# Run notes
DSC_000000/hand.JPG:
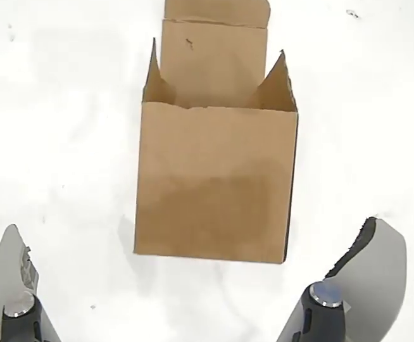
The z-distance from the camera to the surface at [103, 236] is 9 inches.
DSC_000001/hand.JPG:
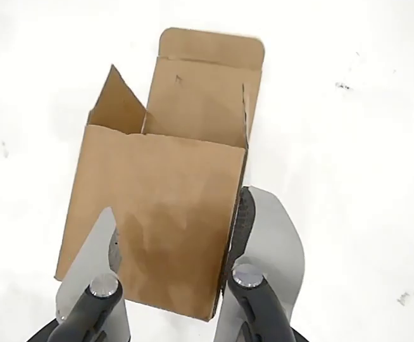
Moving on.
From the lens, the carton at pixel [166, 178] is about 5 inches away.
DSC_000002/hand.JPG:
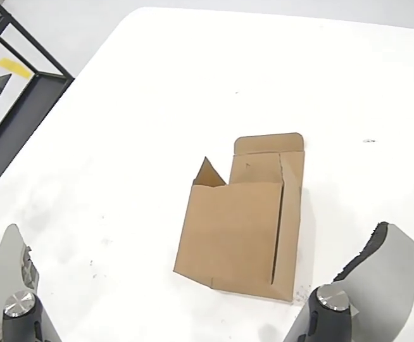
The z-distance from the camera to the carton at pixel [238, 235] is 10 inches.
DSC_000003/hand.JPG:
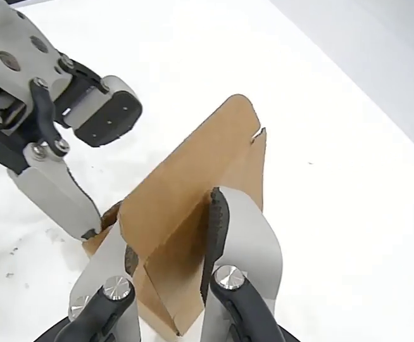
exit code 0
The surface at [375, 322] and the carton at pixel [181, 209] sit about 9 inches from each other.
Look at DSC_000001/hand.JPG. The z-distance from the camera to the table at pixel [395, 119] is 9 inches.
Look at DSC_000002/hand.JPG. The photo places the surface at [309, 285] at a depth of 11 inches.
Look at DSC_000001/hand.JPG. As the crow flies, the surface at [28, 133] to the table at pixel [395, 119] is 11 inches.
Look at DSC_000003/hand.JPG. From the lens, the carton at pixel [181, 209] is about 5 inches away.
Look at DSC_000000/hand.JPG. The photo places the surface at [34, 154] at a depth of 9 inches.
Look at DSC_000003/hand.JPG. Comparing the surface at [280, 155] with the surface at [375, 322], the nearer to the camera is the surface at [375, 322].
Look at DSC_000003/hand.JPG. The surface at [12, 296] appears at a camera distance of 9 inches.
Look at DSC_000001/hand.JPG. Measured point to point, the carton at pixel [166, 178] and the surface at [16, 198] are 6 inches apart.
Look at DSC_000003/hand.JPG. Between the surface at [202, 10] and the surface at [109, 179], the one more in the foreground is the surface at [109, 179].
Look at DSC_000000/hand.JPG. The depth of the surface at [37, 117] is 9 inches.
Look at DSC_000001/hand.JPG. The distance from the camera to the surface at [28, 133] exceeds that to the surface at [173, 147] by 4 inches.
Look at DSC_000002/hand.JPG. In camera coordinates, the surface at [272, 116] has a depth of 15 inches.
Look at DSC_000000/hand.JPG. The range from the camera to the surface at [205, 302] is 9 inches.
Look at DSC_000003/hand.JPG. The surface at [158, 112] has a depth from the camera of 14 inches.
